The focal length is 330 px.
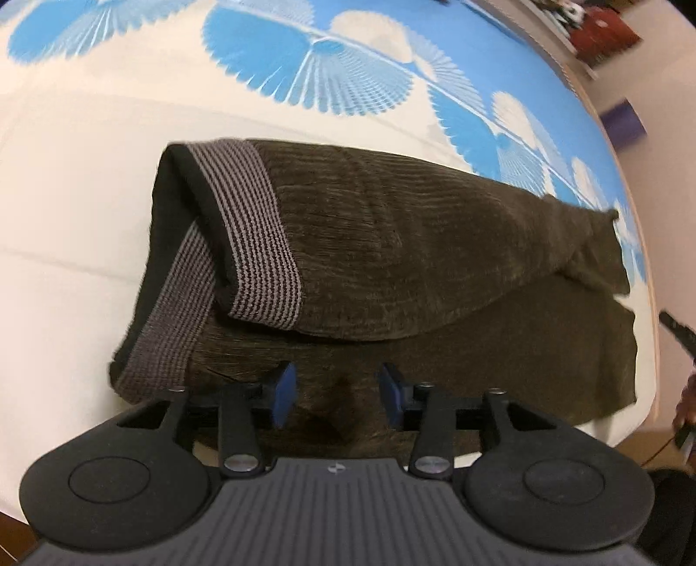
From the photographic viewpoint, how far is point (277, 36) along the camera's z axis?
261 millimetres

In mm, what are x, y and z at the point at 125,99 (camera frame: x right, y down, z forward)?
(-171, -152, 176)

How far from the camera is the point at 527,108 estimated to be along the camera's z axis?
0.518 metres

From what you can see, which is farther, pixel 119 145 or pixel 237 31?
pixel 237 31

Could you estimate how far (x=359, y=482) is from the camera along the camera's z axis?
5.6 centimetres

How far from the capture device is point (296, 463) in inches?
2.41

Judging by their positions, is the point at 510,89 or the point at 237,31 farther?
the point at 510,89

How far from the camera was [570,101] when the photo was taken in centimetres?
76.5

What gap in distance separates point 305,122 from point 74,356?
0.813 feet

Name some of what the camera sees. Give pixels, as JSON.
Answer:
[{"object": "grey striped waistband", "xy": [256, 227]}]

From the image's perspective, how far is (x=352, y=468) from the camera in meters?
0.060

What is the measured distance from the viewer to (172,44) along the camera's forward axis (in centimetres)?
20.2

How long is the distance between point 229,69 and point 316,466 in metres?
0.305

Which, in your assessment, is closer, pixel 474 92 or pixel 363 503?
pixel 363 503

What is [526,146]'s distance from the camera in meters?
0.452

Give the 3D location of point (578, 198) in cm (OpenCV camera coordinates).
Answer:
(49.0, -19.7, 52.0)

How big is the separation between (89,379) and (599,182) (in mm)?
1062

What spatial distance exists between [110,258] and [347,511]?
18.8cm
